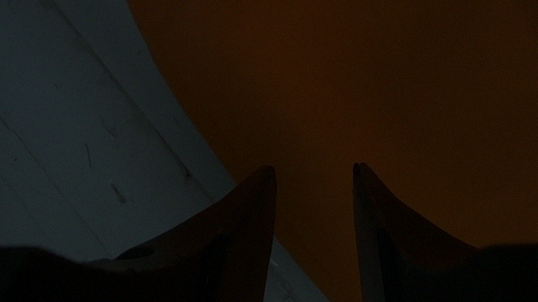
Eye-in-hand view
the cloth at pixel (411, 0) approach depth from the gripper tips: 0.13 metres.
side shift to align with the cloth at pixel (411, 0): 0.05 metres to the right.
